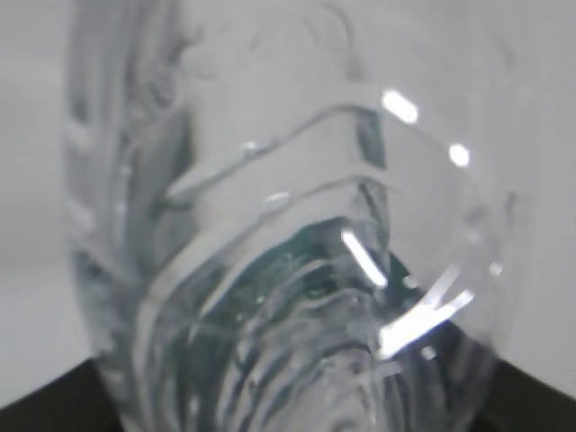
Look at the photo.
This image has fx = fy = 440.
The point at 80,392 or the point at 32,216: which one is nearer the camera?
the point at 80,392
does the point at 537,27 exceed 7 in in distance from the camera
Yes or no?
yes
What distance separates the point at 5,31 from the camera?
9.6 in
